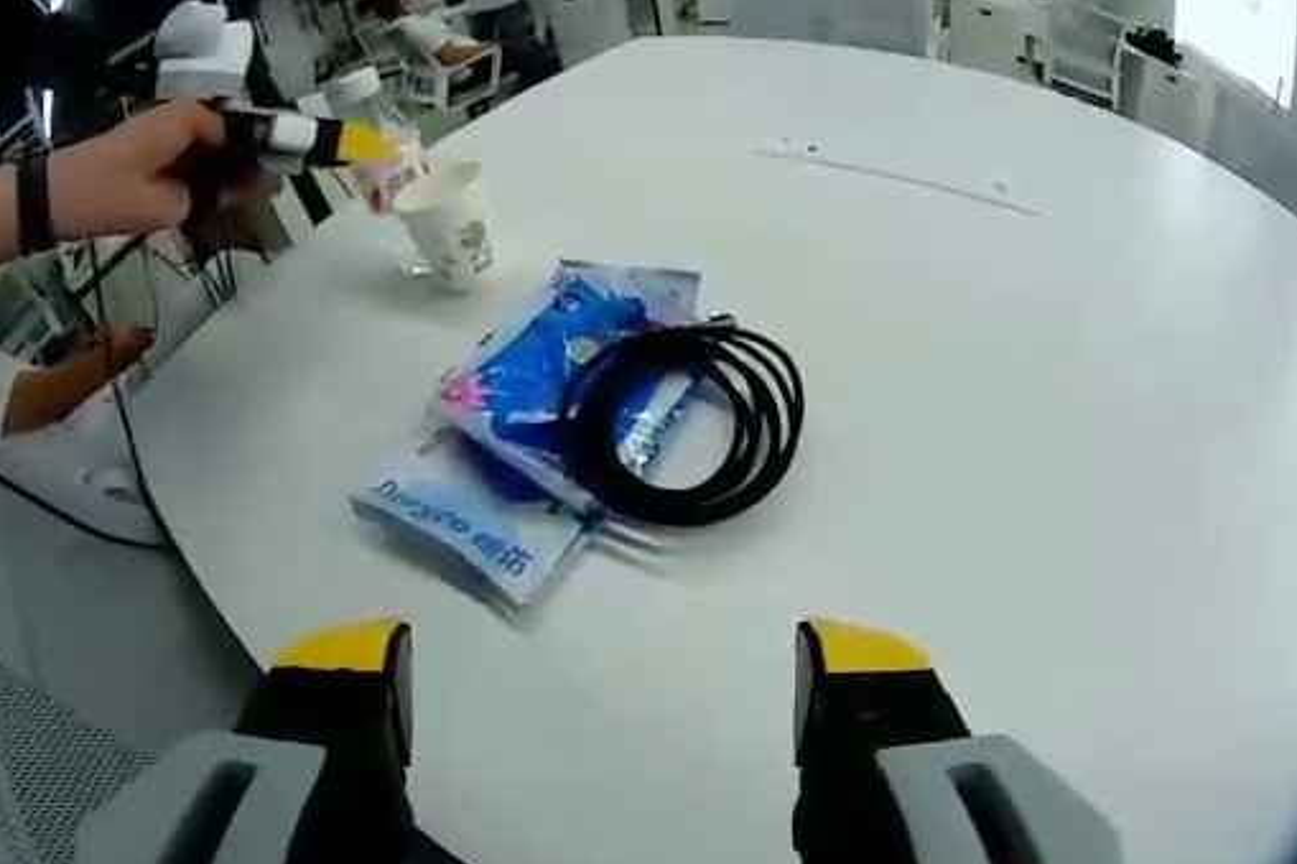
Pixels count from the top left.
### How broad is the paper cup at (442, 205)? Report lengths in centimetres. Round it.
Close to 6 cm.

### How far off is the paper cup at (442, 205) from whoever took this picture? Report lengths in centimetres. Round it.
The depth is 33 cm.

